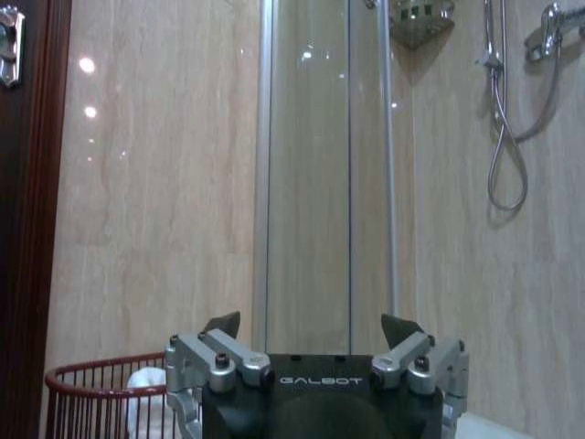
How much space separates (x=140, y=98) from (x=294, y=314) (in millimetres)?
596

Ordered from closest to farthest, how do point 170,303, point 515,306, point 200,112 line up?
point 170,303 < point 200,112 < point 515,306

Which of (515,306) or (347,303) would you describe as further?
(515,306)

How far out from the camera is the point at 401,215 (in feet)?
4.423

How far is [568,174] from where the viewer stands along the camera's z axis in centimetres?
99.7

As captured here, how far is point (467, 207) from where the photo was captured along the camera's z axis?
1.230m

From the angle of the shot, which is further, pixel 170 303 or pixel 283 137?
pixel 283 137

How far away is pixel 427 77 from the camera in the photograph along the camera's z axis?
1432mm

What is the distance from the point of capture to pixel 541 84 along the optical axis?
1078 millimetres

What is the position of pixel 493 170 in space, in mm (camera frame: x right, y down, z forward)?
(775, -154, 1171)

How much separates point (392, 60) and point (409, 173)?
396 mm

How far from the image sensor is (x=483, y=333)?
1.135m

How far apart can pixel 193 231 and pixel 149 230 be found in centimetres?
11.2

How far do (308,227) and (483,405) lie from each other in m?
0.907

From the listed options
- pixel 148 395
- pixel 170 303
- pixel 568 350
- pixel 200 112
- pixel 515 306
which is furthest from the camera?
pixel 515 306

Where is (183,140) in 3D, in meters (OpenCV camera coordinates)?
(-0.323, -0.174, 0.842)

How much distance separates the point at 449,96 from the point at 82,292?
4.782 ft

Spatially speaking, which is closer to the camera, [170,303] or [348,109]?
[348,109]

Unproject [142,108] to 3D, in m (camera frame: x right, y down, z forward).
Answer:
(-0.413, -0.228, 0.789)

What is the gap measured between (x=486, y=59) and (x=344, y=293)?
1.006 metres

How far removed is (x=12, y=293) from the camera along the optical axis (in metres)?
0.627

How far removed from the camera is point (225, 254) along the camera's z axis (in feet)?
2.894

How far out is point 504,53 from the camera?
3.860ft
